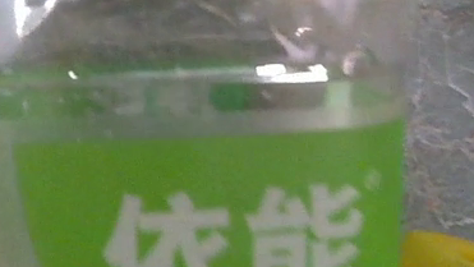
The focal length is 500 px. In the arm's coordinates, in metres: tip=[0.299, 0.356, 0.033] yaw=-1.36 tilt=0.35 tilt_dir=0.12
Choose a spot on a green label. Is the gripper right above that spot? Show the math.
Green label: pixel (193, 185)
Where the gripper would land: (197, 220)
Error right in the picture ≈ -0.002 m
Error up in the picture ≈ 0.028 m
Picture right, in the arm's axes = (cos(yaw), sin(yaw)) = (cos(-1.36), sin(-1.36)) = (0.209, -0.978)
Picture up, in the arm's axes = (-sin(yaw), cos(yaw)) = (0.978, 0.209)
Move = error right * picture right + error up * picture up = -0.002 * (0.209, -0.978) + 0.028 * (0.978, 0.209) = (0.027, 0.008) m
New position = tip + move = (0.299, 0.356) + (0.027, 0.008) = (0.326, 0.364) m
Length of the move = sqrt(0.027^2 + 0.008^2) = 0.028 m
Lined up (within 0.02 m)? 0.028 >= 0.02, so no
